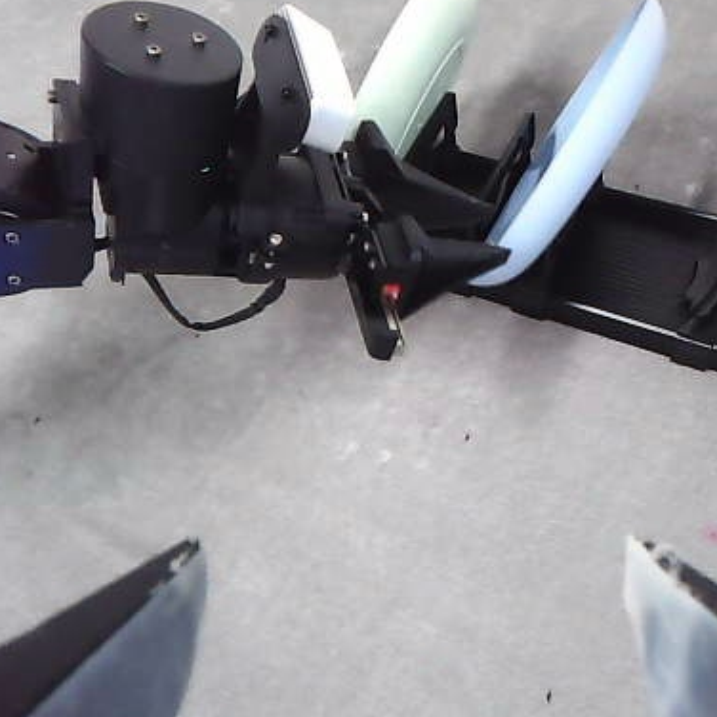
**Horizontally in the image, which side of the pale blue plate at (580, 132) is the gripper on?**
Left

**Would the gripper's fingertips need to travel 31 cm or less in a straight line to reach the pale green plate at (422, 46)? Answer yes or no.**
No

